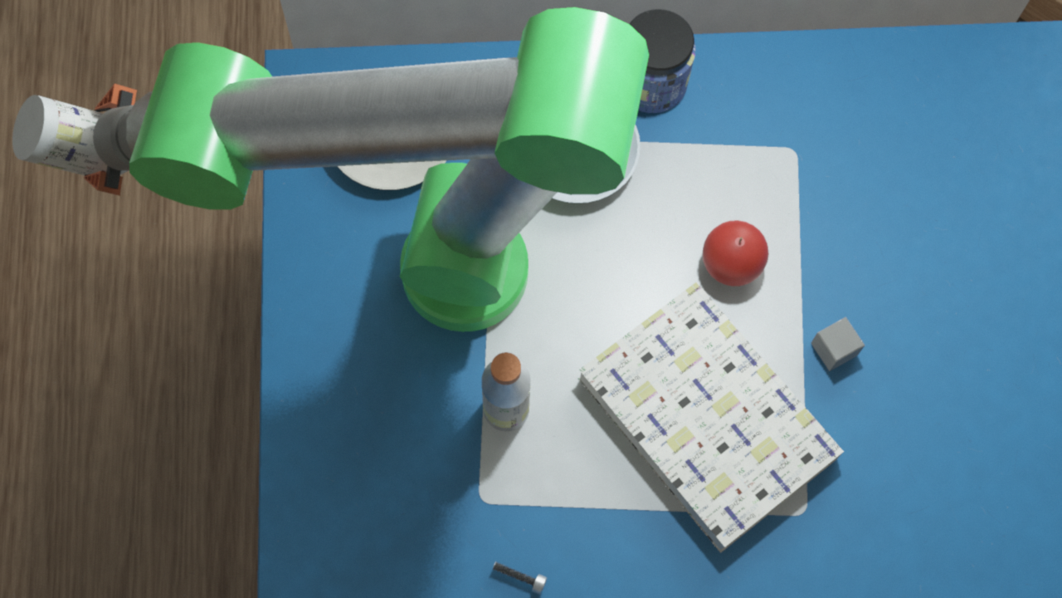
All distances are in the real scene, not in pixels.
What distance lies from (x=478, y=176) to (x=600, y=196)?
332mm

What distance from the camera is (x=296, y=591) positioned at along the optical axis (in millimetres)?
1536

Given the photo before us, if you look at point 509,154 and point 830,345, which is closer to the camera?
point 509,154

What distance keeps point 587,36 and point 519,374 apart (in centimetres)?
39.8

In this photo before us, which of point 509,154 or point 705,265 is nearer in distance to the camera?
point 509,154

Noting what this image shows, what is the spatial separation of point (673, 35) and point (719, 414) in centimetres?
42.4

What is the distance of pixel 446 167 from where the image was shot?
1.531 m

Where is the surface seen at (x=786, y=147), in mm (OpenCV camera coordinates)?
(296, -176, 1717)

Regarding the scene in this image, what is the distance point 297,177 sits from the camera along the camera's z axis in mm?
1696

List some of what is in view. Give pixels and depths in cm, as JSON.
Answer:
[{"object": "book", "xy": [708, 415], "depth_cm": 157.1}, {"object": "bottle", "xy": [57, 136], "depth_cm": 146.5}]

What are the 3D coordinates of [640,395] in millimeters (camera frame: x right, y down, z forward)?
(116, 103, 1578)

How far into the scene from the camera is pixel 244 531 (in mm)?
2330

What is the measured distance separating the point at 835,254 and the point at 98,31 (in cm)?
152.7

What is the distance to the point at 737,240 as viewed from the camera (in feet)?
5.260

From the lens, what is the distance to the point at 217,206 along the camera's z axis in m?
1.386

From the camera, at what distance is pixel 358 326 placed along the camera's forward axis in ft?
5.366

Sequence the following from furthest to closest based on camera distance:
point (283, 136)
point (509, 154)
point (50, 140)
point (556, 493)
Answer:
point (556, 493), point (50, 140), point (283, 136), point (509, 154)

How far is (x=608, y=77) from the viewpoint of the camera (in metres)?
1.186
